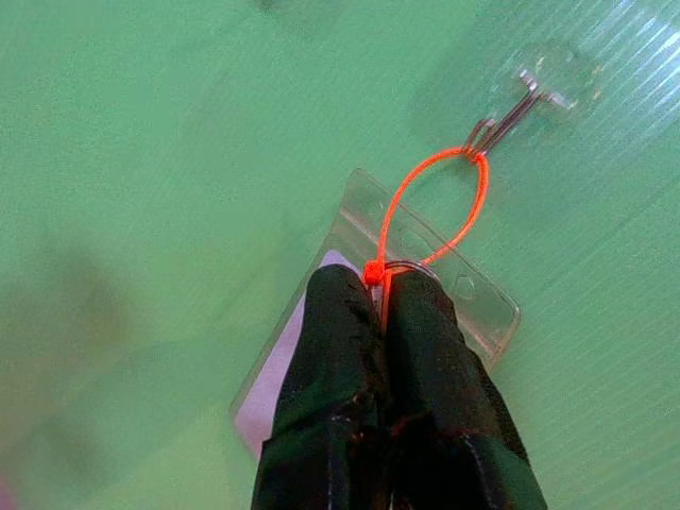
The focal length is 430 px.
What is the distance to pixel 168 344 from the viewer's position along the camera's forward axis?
162mm

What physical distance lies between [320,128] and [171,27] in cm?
6.9

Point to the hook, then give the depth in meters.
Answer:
[526,100], 0.103 meters

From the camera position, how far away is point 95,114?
16.7cm

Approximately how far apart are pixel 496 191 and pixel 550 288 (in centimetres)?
2.7

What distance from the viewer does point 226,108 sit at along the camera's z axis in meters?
0.141

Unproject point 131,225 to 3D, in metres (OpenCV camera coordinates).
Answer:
(-0.082, -0.010, 0.165)

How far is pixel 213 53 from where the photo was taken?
5.55 inches

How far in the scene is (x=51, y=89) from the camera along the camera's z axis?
176 mm

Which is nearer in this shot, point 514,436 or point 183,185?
point 514,436

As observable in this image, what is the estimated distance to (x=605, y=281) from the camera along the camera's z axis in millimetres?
100

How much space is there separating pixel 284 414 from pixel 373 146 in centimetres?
7.9

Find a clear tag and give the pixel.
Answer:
(466, 292)

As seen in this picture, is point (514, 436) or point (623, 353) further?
point (623, 353)

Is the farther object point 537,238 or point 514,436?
point 537,238

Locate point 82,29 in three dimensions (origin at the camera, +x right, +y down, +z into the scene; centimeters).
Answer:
(-10.0, -8.6, 16.5)

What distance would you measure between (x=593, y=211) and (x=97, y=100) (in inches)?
6.88

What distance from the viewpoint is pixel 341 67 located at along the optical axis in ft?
0.402

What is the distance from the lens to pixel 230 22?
13.7 cm
